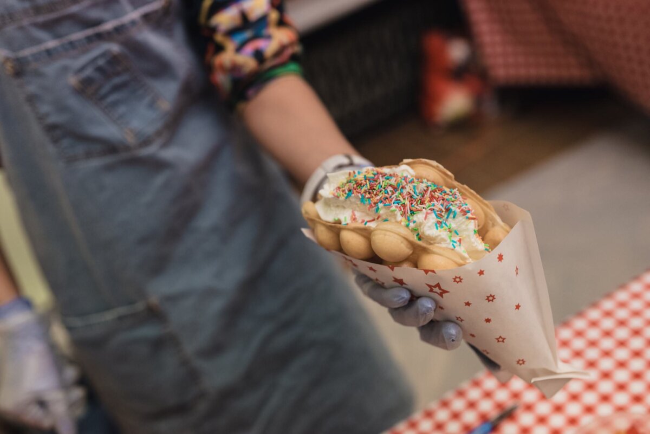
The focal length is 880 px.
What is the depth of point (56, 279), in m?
1.03
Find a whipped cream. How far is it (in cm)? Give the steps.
Pixel: (402, 206)
Endpoints: (324, 185), (477, 227)
Apparent size = sqrt((477 - 324)^2 + (227 - 185)^2) = 159 px
True size ≈ 12.4 cm
Depth = focal length * true size / apparent size = 880 * 12.4 / 159 = 68.6 cm
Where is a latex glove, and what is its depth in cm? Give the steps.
Pixel: (413, 313)
Endpoints: (355, 273), (460, 343)
Apparent size = sqrt((460 - 355)^2 + (343 - 273)^2) = 126 px
True size ≈ 10.2 cm
Depth = focal length * true size / apparent size = 880 * 10.2 / 126 = 71.2 cm
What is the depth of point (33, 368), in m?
1.14
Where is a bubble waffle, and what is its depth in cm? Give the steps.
Pixel: (402, 235)
Endpoints: (308, 221), (507, 225)
Apparent size = sqrt((507 - 308)^2 + (225 - 221)^2) = 199 px
True size ≈ 15.3 cm
Depth = focal length * true size / apparent size = 880 * 15.3 / 199 = 67.7 cm
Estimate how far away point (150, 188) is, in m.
0.98
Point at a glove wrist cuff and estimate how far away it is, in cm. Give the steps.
Pixel: (328, 169)
Endpoints: (300, 195), (358, 155)
Apparent size = sqrt((358 - 300)^2 + (195 - 155)^2) = 70 px
True size ≈ 6.6 cm
Depth = focal length * true size / apparent size = 880 * 6.6 / 70 = 83.0 cm
